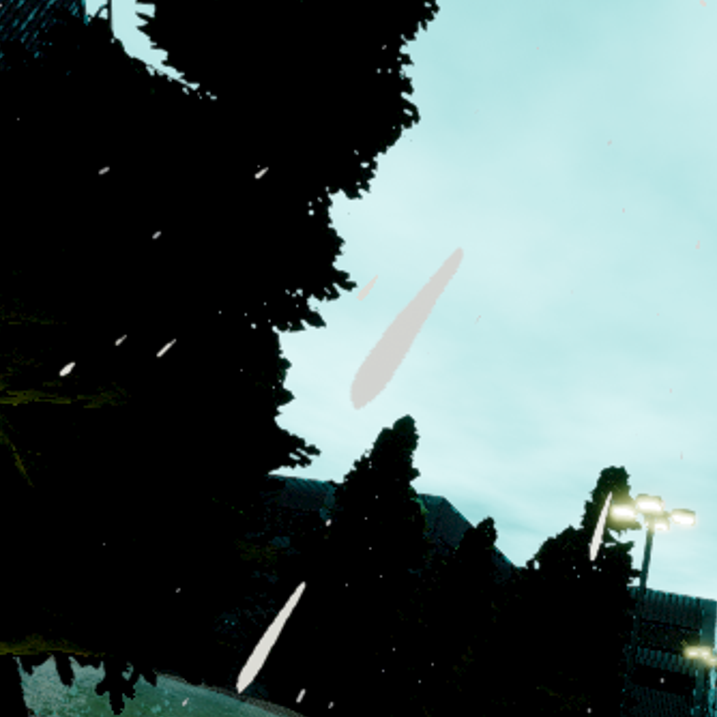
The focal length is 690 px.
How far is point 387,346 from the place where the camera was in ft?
2.04

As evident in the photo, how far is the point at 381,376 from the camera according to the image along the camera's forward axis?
60 cm

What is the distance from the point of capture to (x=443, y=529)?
146 feet

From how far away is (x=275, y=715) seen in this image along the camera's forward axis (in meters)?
21.9

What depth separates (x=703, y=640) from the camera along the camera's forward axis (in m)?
45.2

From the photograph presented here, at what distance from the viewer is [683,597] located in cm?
4750
